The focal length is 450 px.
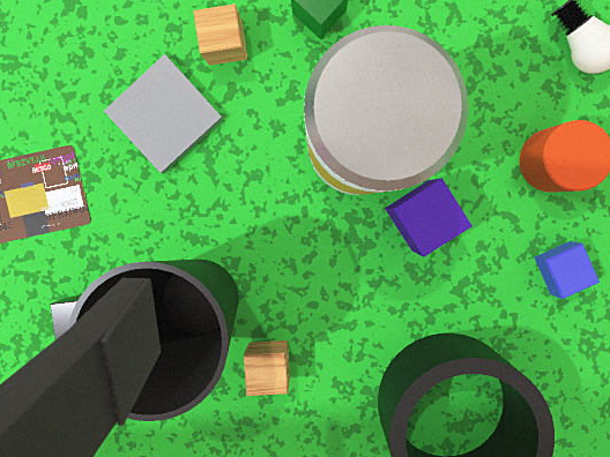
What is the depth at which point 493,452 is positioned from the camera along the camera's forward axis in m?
0.293

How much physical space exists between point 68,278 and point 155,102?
132 millimetres

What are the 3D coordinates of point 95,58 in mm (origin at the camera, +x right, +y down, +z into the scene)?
(-138, -113, 296)

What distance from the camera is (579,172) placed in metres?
0.262

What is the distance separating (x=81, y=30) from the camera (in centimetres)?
29.5

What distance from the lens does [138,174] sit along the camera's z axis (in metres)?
0.301

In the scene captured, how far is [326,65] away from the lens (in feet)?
0.572

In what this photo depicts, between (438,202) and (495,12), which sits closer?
(438,202)

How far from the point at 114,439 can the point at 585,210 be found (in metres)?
0.353

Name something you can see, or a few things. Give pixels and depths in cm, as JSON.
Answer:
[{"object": "cup", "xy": [178, 330], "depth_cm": 29.9}, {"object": "cylinder", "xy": [567, 157], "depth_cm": 26.2}, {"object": "cube", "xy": [428, 217], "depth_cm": 26.5}, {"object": "block", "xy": [267, 368], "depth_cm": 28.0}, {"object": "can", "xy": [384, 111], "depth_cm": 17.5}]

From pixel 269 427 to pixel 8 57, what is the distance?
0.303m

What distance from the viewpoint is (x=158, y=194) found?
0.301 meters

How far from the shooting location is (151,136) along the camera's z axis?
0.291 meters

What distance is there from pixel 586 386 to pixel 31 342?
0.377 meters

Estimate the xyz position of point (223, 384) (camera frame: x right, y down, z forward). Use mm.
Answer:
(-55, 106, 308)

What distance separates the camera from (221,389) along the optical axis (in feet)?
1.012
